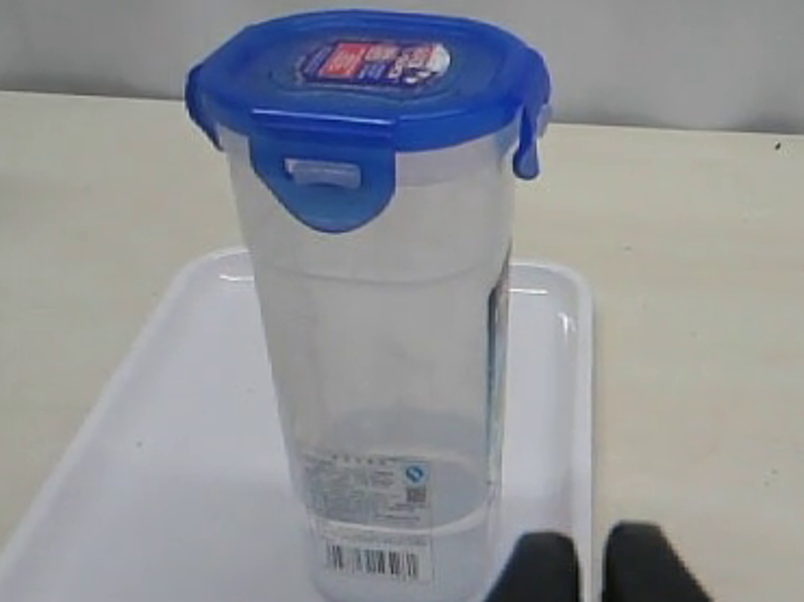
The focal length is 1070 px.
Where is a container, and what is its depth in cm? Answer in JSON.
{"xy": [379, 133], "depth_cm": 23.1}
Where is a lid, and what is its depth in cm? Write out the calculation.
Pixel: (348, 90)
Opposite edges: (250, 142), (540, 59)
Size in the image = √((540 - 250)² + (142 - 59)²) = 302 px
Physical size ≈ 7.4 cm
Depth = focal length × physical size / size in the image = 1070 × 7.4 / 302 = 26.2 cm
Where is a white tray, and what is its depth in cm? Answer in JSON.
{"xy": [151, 583], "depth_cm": 36.6}
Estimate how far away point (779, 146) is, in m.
0.678
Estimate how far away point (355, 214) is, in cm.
24.9
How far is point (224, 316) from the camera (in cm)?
50.0
